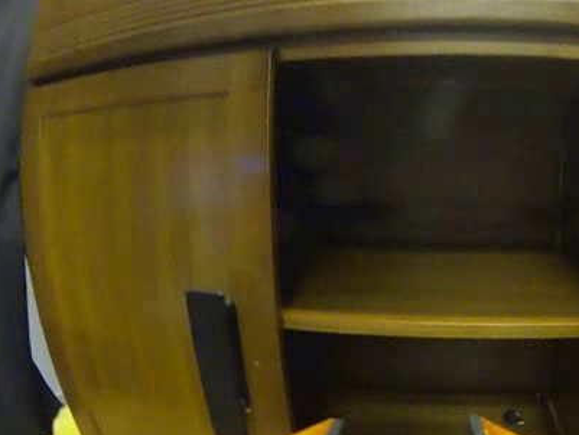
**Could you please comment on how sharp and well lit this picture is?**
The picture is rather dim and soft, with the right-hand side falling into deep shadow.

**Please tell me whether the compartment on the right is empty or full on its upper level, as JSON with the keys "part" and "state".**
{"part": "upper level of the right compartment", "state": "appears empty"}

**What's the camera's distance to the dark handle @ [217, 364]? Measure in centimeters.**
31.7 centimeters

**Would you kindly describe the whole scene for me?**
The view shows a brown wooden cabinet up close, with a panelled door with a black handle on the left and an exposed, shadowy interior divided by a shelf on the right. Orange tips, probably belonging to the gripper, poke in at the bottom edge. Some dark material and a bit of yellow can be seen along the left side.

